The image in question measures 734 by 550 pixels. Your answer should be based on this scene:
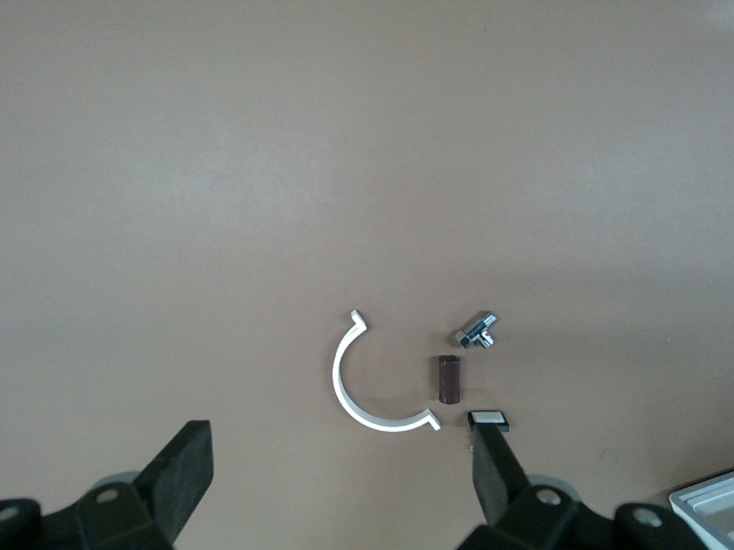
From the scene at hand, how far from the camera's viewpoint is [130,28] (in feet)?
1.86

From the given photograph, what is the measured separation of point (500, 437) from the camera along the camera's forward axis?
0.14 m

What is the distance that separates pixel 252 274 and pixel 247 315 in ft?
0.19

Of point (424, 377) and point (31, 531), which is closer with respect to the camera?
point (31, 531)

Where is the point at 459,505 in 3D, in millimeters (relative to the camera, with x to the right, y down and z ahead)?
(129, 330, 644)

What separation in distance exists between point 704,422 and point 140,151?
86.3cm

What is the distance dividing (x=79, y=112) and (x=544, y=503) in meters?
0.69

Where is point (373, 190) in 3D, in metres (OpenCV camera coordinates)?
(0.004, -0.118, 0.589)

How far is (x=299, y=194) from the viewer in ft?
1.94

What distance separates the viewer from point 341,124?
578mm

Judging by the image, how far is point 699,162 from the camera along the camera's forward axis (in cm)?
57.8

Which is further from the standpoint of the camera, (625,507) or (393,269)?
(393,269)

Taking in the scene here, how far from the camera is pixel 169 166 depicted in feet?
1.93

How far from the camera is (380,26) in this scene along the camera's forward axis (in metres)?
0.56

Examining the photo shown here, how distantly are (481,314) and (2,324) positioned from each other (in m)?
0.67

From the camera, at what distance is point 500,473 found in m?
0.12

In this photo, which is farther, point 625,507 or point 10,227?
point 10,227
